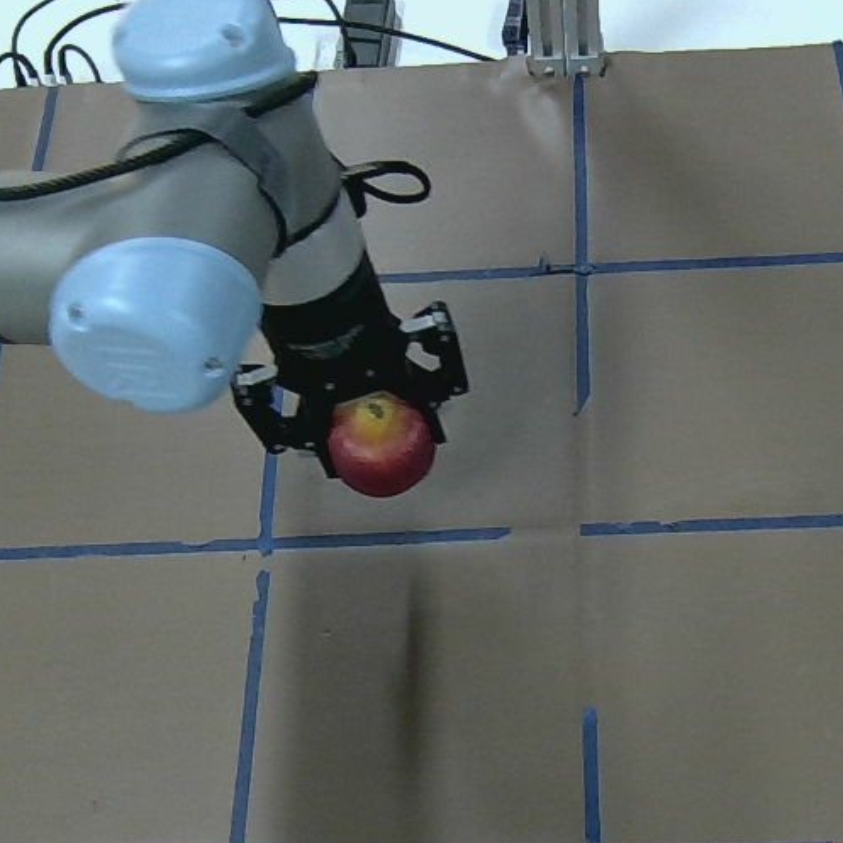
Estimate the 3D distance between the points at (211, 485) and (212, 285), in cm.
44.9
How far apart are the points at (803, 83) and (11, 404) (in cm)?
72.6
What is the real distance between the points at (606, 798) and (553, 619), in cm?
13.4
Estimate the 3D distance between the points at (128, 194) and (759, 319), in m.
0.570
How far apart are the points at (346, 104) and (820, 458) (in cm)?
54.3
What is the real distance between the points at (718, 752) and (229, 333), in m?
0.460
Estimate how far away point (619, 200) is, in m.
1.005
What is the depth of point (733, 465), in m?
0.901
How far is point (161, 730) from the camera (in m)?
0.839
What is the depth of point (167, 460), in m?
0.935
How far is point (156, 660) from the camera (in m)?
0.862
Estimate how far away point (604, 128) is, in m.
1.041
